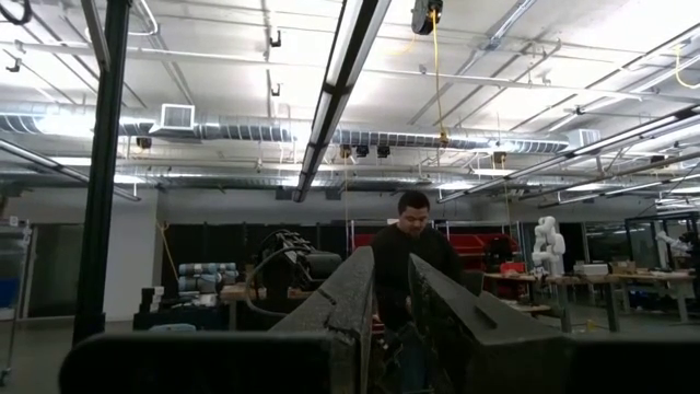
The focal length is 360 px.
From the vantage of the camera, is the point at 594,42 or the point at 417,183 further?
the point at 417,183

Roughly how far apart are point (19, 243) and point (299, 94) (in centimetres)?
322.4

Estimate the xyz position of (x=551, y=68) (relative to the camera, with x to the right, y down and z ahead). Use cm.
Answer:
(183.8, -119.2, 320.4)

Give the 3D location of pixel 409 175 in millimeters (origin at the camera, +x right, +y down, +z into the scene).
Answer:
(809, -318, 4881)

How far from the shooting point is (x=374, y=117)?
400.6 cm

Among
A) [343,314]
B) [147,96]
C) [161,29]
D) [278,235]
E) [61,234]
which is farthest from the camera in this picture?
[61,234]

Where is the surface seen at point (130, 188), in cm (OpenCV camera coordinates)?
(-304.3, -13.7, 483.8)

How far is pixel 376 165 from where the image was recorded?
4876mm

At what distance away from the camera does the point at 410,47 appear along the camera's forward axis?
2894mm

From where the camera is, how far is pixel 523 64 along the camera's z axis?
3.16 metres

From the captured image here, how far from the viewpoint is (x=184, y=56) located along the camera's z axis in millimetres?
2747

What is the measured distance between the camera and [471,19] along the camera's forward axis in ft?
8.54

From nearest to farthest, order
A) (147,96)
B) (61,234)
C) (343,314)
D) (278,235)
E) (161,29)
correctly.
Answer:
(343,314), (278,235), (161,29), (147,96), (61,234)

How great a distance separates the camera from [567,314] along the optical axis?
3.17 metres

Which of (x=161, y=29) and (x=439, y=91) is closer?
(x=161, y=29)

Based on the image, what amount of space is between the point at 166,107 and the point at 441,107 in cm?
278.5

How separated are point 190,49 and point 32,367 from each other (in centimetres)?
325.8

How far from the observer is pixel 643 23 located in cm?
264.8

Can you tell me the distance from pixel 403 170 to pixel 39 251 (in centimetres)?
475.7

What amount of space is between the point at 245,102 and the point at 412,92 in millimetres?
1723

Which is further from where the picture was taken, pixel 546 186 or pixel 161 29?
pixel 546 186

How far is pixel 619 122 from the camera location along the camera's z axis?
4166mm

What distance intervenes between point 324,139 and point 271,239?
7.784 feet
